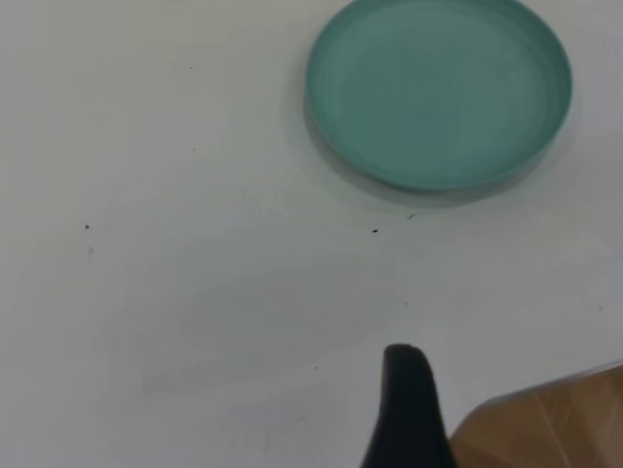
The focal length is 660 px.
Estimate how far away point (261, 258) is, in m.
0.47
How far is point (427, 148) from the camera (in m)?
0.50
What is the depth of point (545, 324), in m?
0.43
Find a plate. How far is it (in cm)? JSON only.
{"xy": [439, 82], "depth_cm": 52.4}
